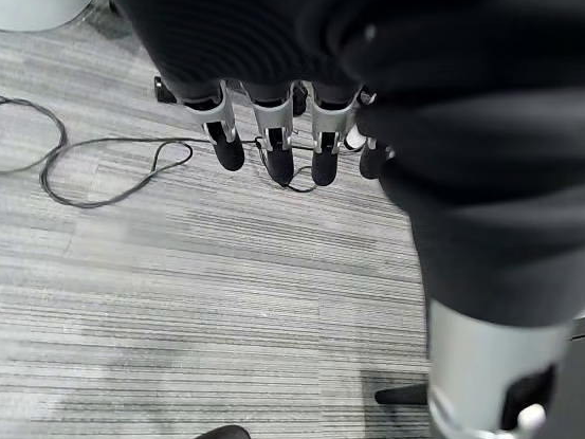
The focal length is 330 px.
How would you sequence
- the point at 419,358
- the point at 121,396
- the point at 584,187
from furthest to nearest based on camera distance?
the point at 419,358 > the point at 121,396 > the point at 584,187

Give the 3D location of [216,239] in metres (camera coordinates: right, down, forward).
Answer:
(-0.148, 0.039, 0.648)

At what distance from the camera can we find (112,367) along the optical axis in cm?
50.5

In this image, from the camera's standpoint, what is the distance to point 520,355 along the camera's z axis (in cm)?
7.6

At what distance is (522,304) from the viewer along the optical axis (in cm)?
6.7

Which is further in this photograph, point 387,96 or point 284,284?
point 284,284

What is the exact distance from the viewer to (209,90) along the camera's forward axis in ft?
0.325

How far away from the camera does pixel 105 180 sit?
2.082 feet

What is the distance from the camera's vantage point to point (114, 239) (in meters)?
0.591

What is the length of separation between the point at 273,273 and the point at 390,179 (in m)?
0.593

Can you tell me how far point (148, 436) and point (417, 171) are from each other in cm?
57.7

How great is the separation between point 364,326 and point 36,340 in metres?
0.545

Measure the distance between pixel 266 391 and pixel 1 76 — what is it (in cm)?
77.4

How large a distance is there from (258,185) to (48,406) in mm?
503

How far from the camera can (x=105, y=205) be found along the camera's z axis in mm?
613

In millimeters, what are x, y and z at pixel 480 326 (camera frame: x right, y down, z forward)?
(44, 25, 75)

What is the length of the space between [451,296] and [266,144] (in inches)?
4.76

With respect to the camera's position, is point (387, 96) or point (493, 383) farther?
point (493, 383)

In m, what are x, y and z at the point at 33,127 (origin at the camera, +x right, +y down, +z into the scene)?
(-0.480, -0.171, 0.640)

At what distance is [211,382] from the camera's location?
1.753ft

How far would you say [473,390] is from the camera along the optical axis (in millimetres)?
88

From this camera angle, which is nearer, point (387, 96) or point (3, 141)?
point (387, 96)

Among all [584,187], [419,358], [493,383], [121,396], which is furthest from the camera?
[419,358]
